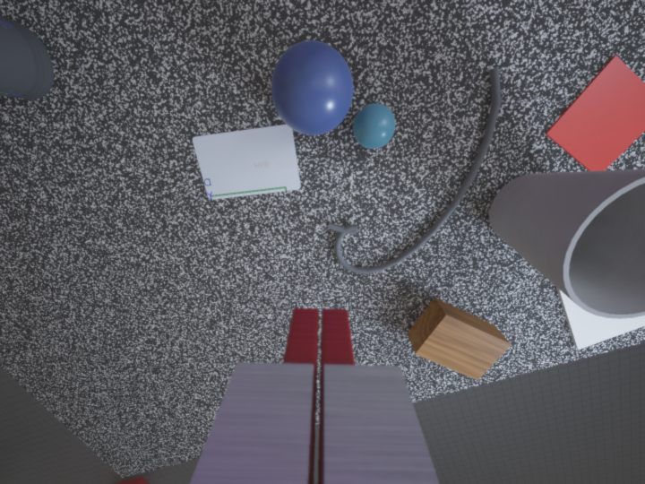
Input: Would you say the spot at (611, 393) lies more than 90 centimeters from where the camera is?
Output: Yes.
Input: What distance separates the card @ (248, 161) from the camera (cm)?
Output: Its depth is about 22.6 centimeters.
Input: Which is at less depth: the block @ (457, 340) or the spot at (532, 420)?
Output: The block @ (457, 340) is closest.
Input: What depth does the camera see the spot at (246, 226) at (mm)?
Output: Maybe 248 millimeters.
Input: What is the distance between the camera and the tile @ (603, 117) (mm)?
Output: The tile @ (603, 117) sits about 205 millimeters away.
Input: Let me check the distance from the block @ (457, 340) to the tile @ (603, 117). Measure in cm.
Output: approx 21.9 centimeters
